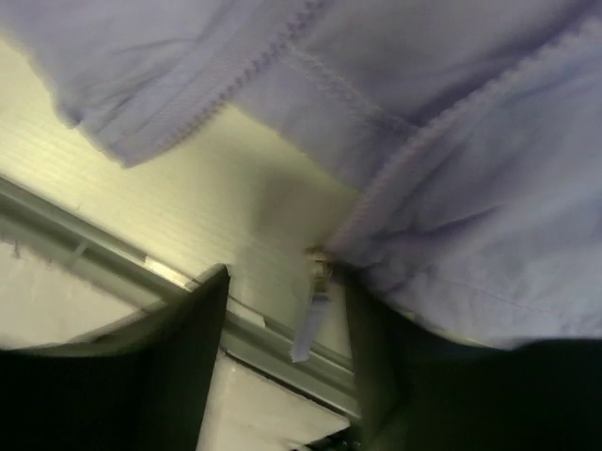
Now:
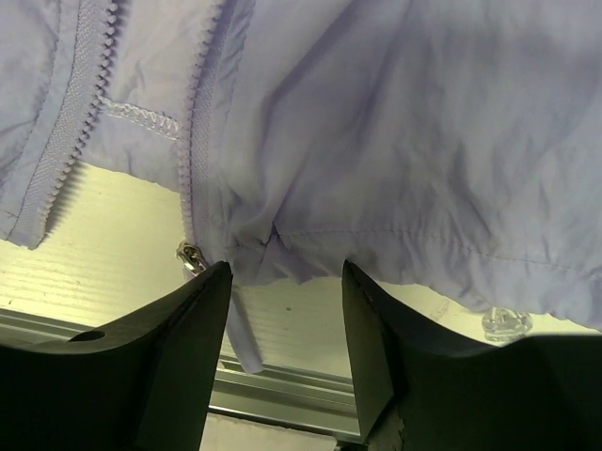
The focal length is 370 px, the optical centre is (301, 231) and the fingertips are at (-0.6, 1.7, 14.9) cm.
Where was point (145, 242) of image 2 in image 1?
[254, 203]
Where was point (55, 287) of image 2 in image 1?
[133, 211]
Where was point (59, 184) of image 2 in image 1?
[195, 122]
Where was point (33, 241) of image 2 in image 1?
[130, 163]
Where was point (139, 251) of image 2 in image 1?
[243, 209]
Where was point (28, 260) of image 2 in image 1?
[115, 177]
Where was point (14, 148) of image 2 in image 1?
[162, 65]
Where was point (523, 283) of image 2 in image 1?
out of view
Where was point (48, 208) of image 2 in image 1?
[171, 142]
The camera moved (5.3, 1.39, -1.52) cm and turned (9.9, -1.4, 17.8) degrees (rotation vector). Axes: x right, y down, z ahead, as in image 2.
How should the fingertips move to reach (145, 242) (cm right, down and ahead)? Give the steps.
In image 1: (254, 203)
Lens distortion: small
Corrected for the turn = (254, 203) rotated by (-9.9, 1.4, -17.8) degrees = (266, 280)
Parallax in x = 266 - 145 = 121 px
Pixels from centre = 266 - 301 = -35 px
Depth = (focal length * move right - pixels from centre * move ahead) / parallax = (370 * 5.3 - (-35) * (-1.52)) / 121 = (1961 - 53.2) / 121 = 1907.8 / 121 = 15.8 cm
Right of the camera = (x - centre x) * depth / focal length = (145 - 301) * 15.8 / 370 = -6.7 cm
Down from the camera = (y - centre y) * depth / focal length = (242 - 231) * 15.8 / 370 = 0.5 cm
From the fingertips = (right, down, depth) - fingertips = (-6.7, 0.5, 15.8) - (-0.6, 1.7, 14.9) = (-6.1, -1.2, 0.9) cm
Between the fingers? no
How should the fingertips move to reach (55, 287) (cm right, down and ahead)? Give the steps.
In image 1: (133, 211)
Lens distortion: small
Corrected for the turn = (133, 211) rotated by (-9.9, 1.4, -17.8) degrees = (153, 326)
Parallax in x = 153 - 55 = 98 px
Pixels from centre = 153 - 301 = -148 px
Depth = (focal length * move right - pixels from centre * move ahead) / parallax = (370 * 5.3 - (-148) * (-1.52)) / 98 = (1961 - 224.96) / 98 = 1736.04 / 98 = 17.7 cm
Right of the camera ≈ -11.9 cm
Down from the camera ≈ 2.8 cm
From the fingertips = (right, down, depth) - fingertips = (-11.9, 2.8, 17.7) - (-0.6, 1.7, 14.9) = (-11.3, 1.1, 2.8) cm
Between the fingers? no
